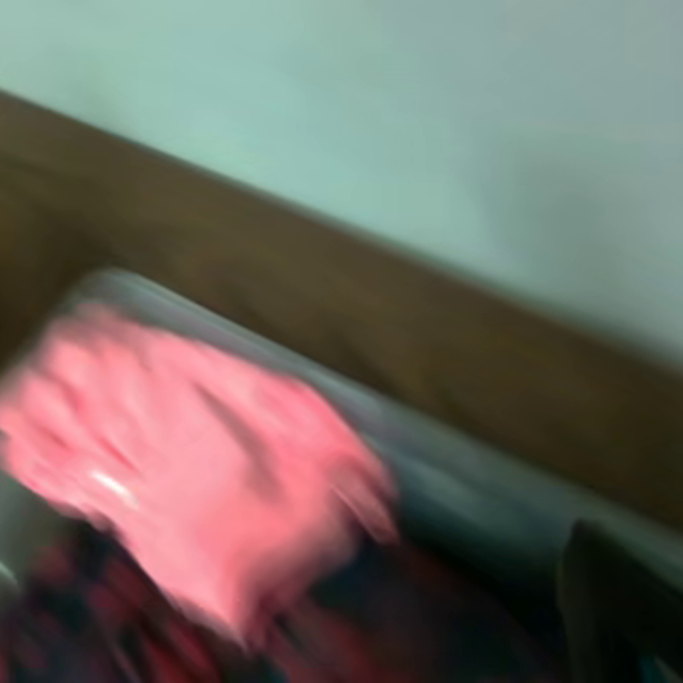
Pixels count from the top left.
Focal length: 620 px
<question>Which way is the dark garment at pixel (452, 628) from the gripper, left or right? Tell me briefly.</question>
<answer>Should be right.</answer>
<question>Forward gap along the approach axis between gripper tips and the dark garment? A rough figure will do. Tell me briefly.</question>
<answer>Roughly 148 millimetres.</answer>
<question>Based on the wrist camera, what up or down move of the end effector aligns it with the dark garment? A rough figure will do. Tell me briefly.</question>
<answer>Roughly 189 millimetres down.</answer>
